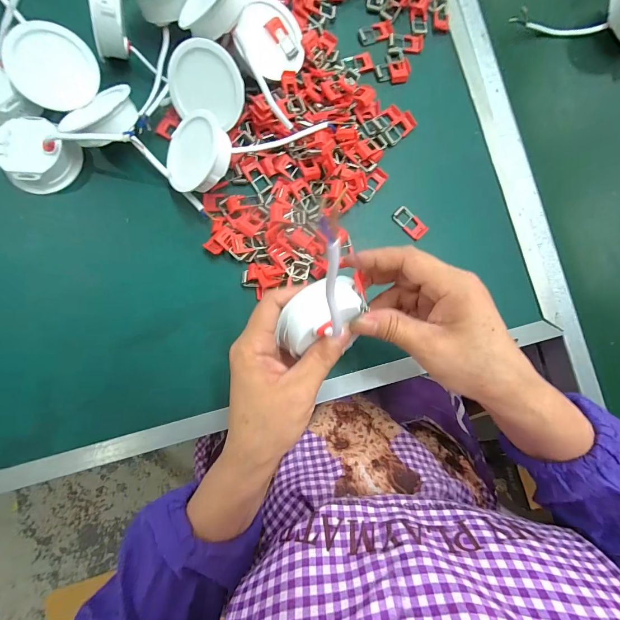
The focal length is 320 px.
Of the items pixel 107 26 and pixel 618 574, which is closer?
pixel 618 574

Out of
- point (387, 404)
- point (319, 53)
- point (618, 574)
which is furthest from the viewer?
point (387, 404)

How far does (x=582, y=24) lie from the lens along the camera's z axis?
14.59 inches

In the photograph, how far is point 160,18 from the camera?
1.012 feet

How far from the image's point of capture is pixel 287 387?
19.9cm

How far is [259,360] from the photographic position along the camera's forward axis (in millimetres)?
204

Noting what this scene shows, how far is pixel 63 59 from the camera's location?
289mm

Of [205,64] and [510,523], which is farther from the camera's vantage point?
[205,64]

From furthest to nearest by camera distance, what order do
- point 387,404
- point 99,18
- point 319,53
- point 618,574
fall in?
point 387,404, point 319,53, point 99,18, point 618,574

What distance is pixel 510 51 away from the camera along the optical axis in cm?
41.3

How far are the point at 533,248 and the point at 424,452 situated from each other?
0.242 meters

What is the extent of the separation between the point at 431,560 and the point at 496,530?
0.175ft

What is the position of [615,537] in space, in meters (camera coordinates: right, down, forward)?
(0.217, 0.162, 0.226)

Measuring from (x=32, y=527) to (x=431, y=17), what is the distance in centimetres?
151.9

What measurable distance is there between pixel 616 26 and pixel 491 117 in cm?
17.8

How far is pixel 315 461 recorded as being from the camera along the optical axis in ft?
1.022

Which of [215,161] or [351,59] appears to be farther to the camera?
[351,59]

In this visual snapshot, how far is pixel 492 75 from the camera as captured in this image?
1.165ft

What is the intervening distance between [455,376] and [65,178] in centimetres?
38.5

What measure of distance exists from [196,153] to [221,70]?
0.244ft

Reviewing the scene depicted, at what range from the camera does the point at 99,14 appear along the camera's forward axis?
0.893ft

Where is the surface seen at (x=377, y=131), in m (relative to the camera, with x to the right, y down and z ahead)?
(0.071, -0.187, 0.333)

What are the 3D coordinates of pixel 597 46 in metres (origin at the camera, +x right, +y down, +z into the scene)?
(0.337, -0.308, 0.371)
